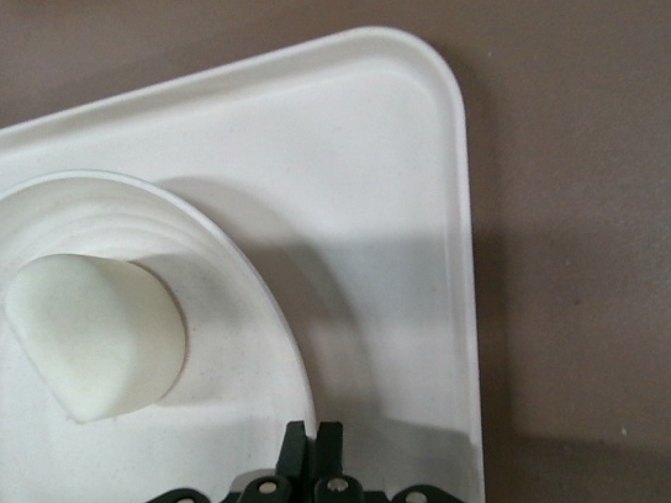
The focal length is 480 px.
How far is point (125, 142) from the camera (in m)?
0.212
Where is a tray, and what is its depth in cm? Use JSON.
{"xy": [380, 211], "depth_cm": 16.5}
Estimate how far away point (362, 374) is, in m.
0.168
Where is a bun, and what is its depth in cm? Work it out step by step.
Pixel: (96, 334)
Edges: (54, 254), (149, 404)
Apparent span = √((149 - 54)² + (404 - 254)²) = 178 px
True span ≈ 6.2 cm
Distance from the camera = focal length · true span / apparent span = 480 · 6.2 / 178 = 16.7 cm
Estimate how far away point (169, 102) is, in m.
0.196
